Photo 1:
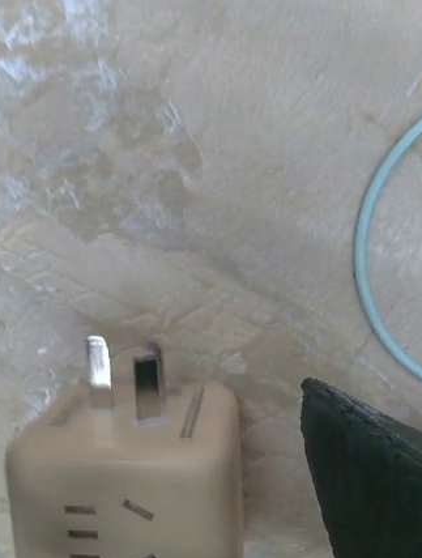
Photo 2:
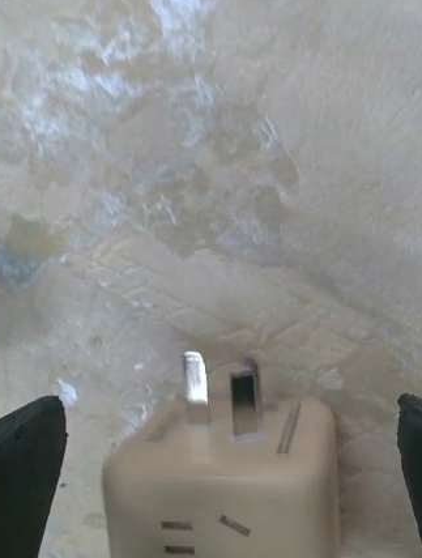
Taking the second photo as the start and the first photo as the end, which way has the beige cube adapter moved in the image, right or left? left
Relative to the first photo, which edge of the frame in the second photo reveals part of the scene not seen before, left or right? left
